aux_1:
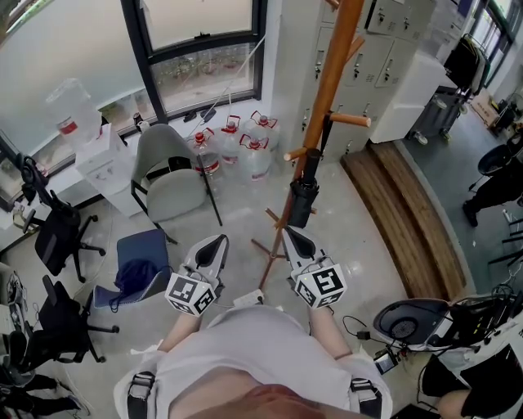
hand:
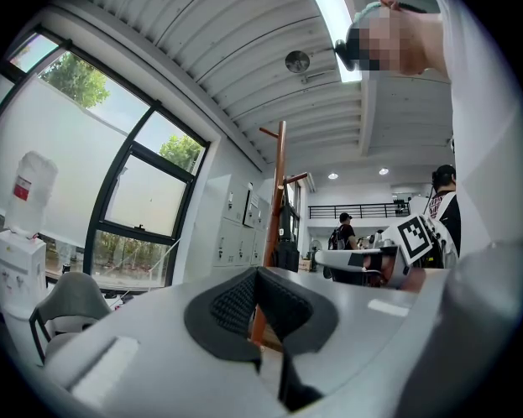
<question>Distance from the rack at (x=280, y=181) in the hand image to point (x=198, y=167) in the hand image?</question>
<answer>5.3 feet.</answer>
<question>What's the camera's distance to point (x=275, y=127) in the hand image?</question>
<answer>5.9 feet.</answer>
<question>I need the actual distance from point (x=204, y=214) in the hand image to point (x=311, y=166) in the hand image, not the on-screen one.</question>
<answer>6.6 feet.</answer>
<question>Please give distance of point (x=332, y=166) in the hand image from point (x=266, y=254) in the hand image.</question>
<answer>7.8 feet.</answer>
